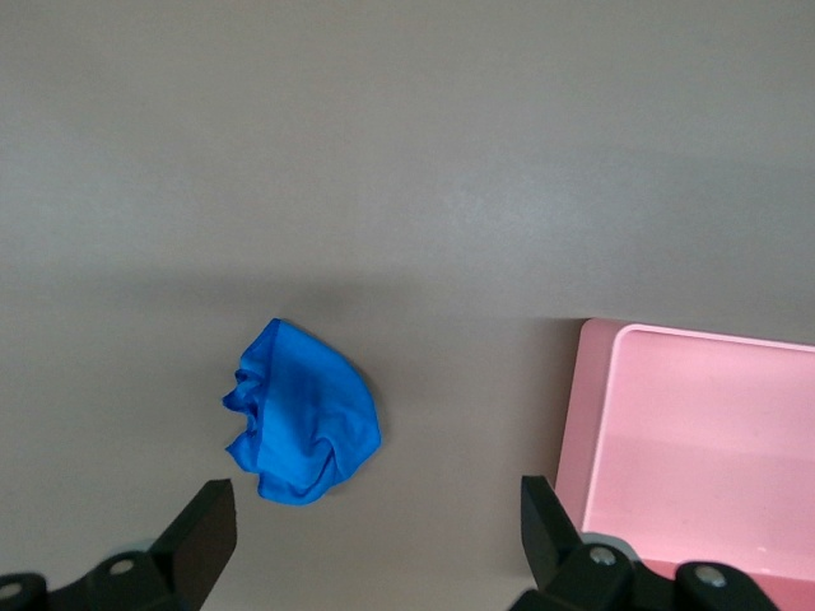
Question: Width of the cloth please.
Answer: 5.5 in

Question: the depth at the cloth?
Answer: 17.0 in

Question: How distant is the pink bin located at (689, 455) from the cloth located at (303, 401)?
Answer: 13.9 in

